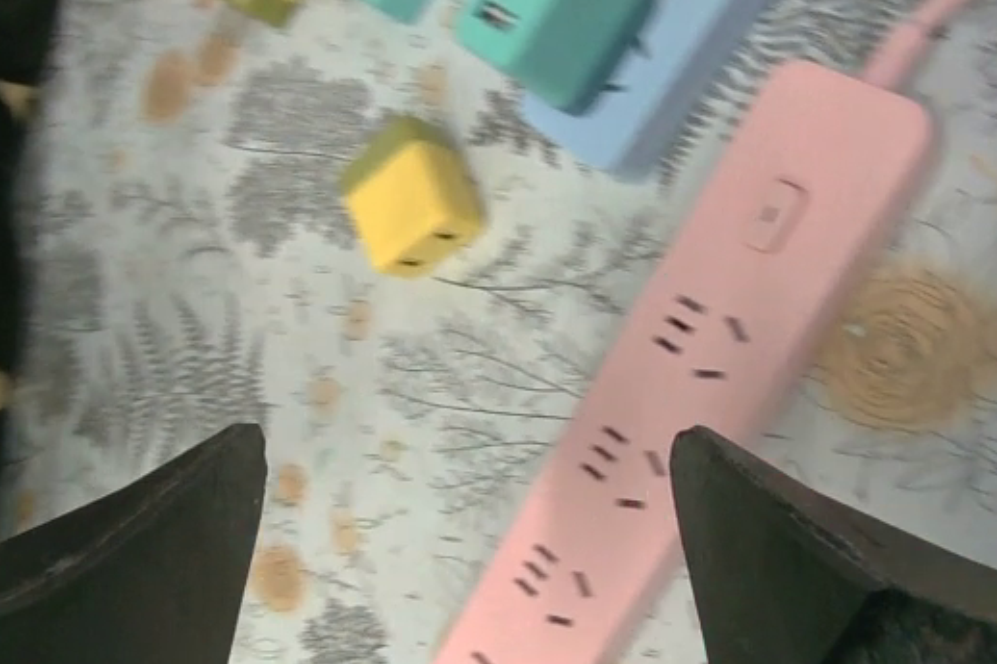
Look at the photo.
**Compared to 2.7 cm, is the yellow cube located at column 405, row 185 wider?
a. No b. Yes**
b. Yes

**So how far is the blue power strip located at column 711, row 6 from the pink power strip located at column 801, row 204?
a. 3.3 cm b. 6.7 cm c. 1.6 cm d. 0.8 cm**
b. 6.7 cm

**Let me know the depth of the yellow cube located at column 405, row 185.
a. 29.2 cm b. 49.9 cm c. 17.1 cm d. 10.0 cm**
a. 29.2 cm

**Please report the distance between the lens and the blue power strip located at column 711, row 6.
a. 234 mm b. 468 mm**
a. 234 mm

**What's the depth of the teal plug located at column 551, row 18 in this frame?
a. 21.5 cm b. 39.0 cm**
a. 21.5 cm

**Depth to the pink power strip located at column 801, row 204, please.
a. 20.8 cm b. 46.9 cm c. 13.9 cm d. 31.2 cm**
a. 20.8 cm

